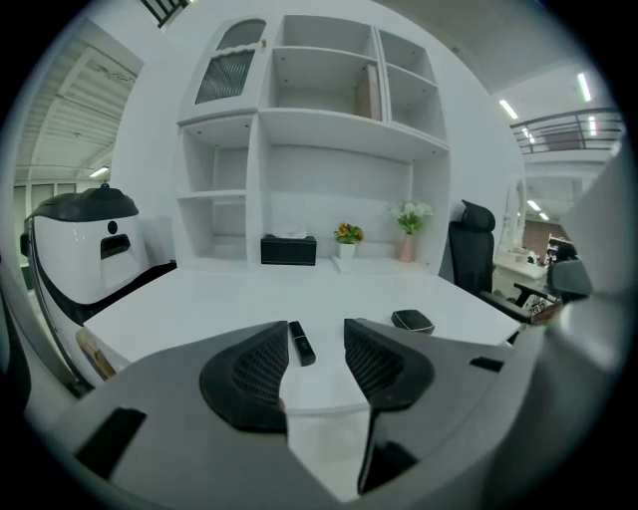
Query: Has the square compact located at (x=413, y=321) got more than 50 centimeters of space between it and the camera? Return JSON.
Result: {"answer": false}
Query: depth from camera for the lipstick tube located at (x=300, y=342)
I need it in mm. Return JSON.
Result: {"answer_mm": 187}
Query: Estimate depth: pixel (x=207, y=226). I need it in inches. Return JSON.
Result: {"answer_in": 22.3}
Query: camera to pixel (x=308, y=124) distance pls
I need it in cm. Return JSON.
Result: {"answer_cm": 40.6}
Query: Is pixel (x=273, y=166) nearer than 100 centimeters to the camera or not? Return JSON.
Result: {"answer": true}
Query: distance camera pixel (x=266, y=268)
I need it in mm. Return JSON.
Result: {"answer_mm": 504}
